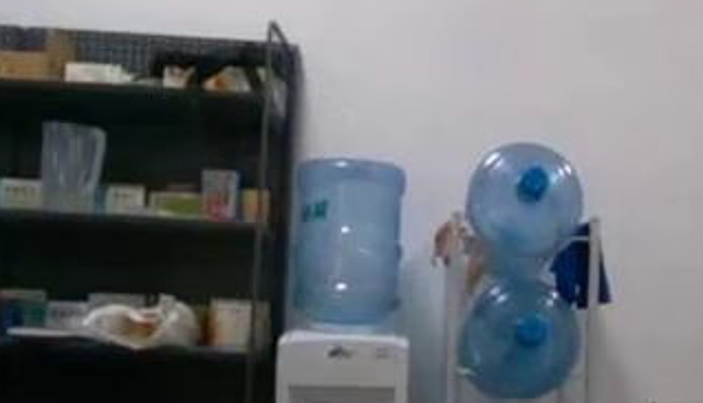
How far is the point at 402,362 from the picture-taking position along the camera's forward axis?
1650 millimetres

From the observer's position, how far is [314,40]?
6.805ft

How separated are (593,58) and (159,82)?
117.8 centimetres

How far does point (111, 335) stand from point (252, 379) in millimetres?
339

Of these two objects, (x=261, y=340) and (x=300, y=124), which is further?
(x=300, y=124)

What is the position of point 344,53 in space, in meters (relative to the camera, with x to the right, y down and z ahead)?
(-0.011, -0.409, 2.066)

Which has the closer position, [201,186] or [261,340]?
[261,340]

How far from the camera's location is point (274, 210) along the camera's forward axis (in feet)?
6.562

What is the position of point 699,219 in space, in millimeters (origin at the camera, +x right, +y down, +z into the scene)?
(1004, 49, 1964)

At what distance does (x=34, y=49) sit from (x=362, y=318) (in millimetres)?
1183

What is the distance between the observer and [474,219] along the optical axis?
5.423ft

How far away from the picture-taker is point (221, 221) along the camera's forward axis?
184.4 centimetres

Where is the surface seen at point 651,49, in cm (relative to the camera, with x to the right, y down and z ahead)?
(86.3, -43.9, 200.2)

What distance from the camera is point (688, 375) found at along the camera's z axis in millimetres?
1942

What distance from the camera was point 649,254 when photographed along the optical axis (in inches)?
77.58

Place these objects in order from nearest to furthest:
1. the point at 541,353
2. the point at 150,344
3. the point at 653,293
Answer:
the point at 541,353 < the point at 150,344 < the point at 653,293

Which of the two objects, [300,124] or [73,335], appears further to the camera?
[300,124]

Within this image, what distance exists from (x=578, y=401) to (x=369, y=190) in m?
0.851

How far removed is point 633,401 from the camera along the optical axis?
1949 millimetres

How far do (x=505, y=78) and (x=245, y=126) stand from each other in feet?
2.407

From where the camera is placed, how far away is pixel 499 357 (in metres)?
1.556

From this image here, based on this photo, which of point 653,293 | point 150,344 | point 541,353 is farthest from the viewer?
point 653,293

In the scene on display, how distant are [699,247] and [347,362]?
108.5 cm
